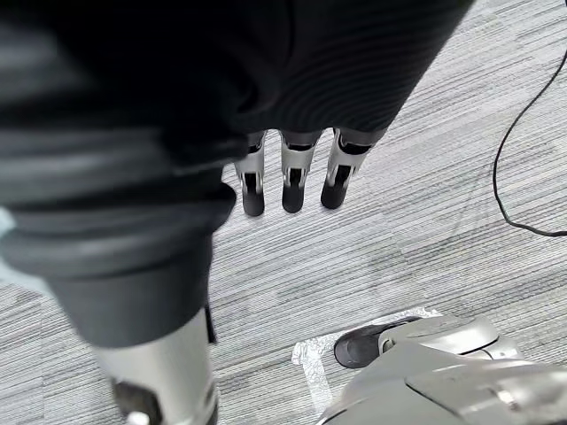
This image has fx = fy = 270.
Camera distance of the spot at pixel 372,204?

approx. 0.566 meters

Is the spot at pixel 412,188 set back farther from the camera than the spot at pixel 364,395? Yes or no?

yes

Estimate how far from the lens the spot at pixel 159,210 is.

approx. 0.050 meters

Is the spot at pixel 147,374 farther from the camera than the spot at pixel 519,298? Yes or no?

no

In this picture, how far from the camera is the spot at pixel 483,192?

approx. 0.520 meters

